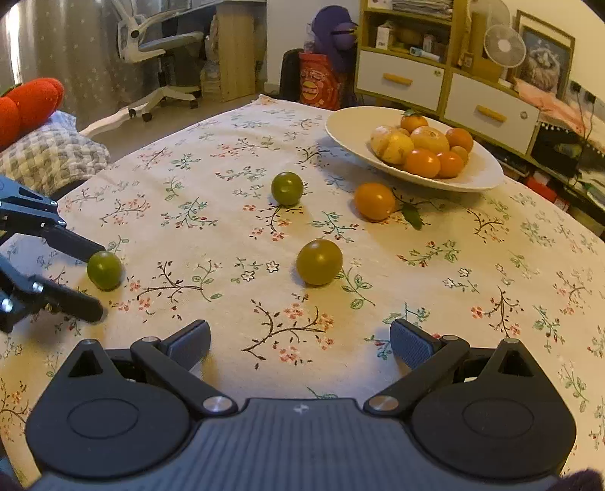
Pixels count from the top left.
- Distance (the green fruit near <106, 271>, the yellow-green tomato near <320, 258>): 146 millimetres
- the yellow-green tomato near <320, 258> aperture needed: 30 millimetres
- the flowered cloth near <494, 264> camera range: 193 millimetres
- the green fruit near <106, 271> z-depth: 159 millimetres
